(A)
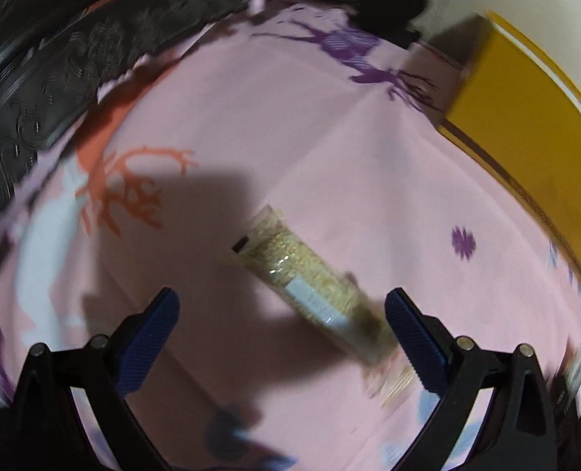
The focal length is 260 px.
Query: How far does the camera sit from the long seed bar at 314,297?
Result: 0.126 m.
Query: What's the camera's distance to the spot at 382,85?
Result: 0.214 m.
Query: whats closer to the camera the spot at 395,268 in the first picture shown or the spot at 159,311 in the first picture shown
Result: The spot at 159,311 in the first picture shown.
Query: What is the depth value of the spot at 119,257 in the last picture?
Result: 0.147 m.
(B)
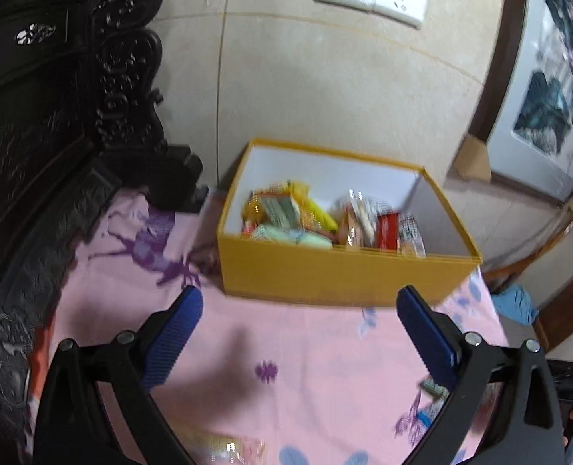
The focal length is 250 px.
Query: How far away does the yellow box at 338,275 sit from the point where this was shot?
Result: 0.258 m.
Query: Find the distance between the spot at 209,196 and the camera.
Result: 0.450 m.
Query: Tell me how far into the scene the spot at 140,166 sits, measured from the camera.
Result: 0.339 m.
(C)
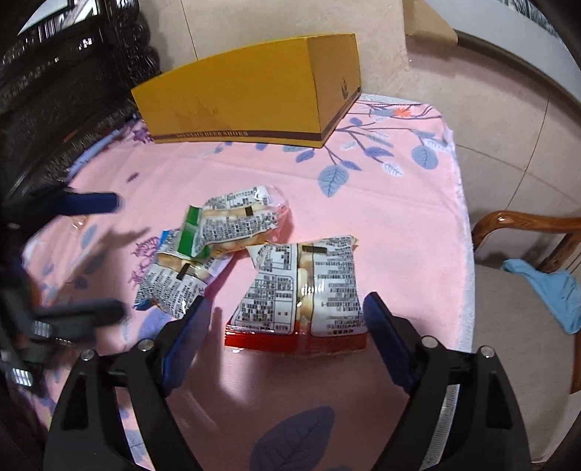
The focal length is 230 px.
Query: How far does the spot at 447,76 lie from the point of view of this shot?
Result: 0.258 m.
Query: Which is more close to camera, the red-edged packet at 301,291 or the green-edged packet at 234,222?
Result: The red-edged packet.
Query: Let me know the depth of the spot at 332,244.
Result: 0.121 m.
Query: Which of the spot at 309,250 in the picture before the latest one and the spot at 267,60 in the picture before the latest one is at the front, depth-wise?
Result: The spot at 309,250 in the picture before the latest one.
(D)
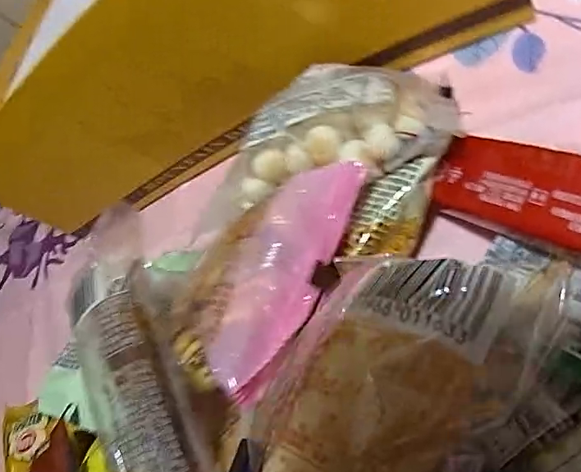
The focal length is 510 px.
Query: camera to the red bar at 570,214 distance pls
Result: 0.119 m.
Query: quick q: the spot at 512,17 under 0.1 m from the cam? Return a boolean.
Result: False
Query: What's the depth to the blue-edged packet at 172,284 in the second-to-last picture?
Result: 0.129 m.
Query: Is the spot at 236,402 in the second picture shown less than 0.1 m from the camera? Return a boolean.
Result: False
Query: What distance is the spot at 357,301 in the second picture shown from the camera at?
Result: 0.302 m.
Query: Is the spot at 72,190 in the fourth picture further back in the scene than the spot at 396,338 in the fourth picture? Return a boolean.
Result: True
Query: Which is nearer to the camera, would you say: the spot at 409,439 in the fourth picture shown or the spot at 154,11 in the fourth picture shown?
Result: The spot at 409,439 in the fourth picture shown.
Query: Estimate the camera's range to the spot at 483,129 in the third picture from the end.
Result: 0.323 m.
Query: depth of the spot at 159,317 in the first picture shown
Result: 0.087 m.
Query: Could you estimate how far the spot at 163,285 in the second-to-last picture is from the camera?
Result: 0.129 m.
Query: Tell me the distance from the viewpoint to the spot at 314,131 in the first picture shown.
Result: 0.188 m.
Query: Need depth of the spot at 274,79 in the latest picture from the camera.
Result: 0.233 m.
